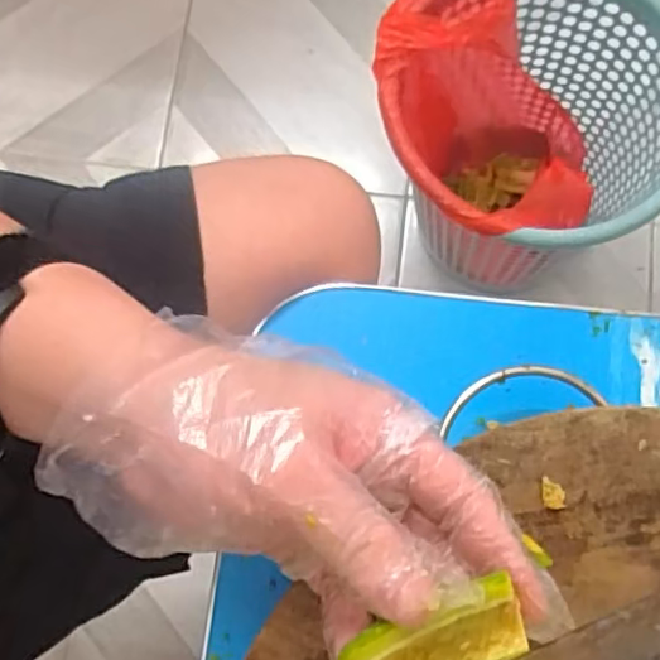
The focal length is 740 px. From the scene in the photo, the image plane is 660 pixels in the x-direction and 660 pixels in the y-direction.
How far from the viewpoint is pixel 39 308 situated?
0.257 metres

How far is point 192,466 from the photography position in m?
0.219

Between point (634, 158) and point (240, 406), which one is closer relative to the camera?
point (240, 406)

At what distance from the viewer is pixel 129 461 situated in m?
0.222

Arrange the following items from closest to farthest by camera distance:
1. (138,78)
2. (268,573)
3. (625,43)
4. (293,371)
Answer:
(293,371) → (268,573) → (625,43) → (138,78)

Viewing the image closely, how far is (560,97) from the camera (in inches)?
30.74

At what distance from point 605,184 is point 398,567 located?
2.195ft

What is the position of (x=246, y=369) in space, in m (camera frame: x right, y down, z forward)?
(-0.025, 0.012, 0.237)

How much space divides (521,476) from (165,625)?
59.8 cm

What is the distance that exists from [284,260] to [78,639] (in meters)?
0.599

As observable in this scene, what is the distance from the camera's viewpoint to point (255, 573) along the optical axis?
343 millimetres

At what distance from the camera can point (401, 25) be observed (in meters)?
0.616

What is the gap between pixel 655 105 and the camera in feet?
2.183

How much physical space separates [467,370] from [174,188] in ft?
0.581

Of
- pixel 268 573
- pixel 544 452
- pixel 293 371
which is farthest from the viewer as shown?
pixel 268 573

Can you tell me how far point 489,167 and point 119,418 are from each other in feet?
2.285

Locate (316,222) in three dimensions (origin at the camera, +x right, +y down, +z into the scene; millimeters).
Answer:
(-6, -53, 374)

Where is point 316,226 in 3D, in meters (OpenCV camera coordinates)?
(-0.006, -0.051, 0.373)

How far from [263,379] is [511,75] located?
25.57 inches

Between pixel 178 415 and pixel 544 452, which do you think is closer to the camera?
pixel 178 415

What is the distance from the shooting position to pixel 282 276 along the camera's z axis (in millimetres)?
360

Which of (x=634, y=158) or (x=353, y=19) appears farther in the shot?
(x=353, y=19)

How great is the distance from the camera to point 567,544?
11.32 inches
